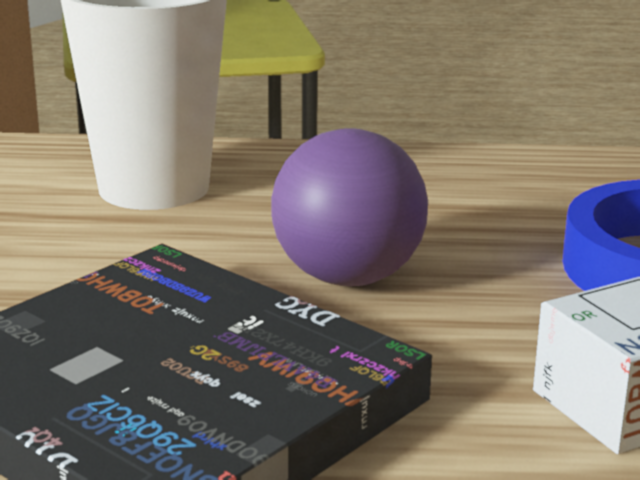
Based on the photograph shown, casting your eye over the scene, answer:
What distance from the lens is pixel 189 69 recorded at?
22.65 inches

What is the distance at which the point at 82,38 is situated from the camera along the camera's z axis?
0.569 meters

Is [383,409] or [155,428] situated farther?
[383,409]

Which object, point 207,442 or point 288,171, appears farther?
point 288,171

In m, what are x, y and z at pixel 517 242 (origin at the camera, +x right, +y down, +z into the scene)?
(0.092, 0.001, 0.574)

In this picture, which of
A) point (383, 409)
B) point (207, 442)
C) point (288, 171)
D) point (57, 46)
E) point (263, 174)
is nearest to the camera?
point (207, 442)

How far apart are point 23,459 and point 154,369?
0.189 feet

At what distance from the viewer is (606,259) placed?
51.3 cm

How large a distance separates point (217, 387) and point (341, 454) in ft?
0.155

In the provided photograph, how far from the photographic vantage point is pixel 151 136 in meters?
0.585

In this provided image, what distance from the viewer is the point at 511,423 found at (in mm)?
435

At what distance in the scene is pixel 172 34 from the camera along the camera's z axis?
56.2 cm

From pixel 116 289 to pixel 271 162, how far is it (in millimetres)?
200

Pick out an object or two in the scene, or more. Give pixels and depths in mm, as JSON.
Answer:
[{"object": "ball", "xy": [349, 207], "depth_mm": 491}]

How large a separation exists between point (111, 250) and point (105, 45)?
0.307 feet

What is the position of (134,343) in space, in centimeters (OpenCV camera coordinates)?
(-6.7, 3.7, 44.4)

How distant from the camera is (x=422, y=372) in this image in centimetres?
43.8

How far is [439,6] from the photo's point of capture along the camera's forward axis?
4277mm
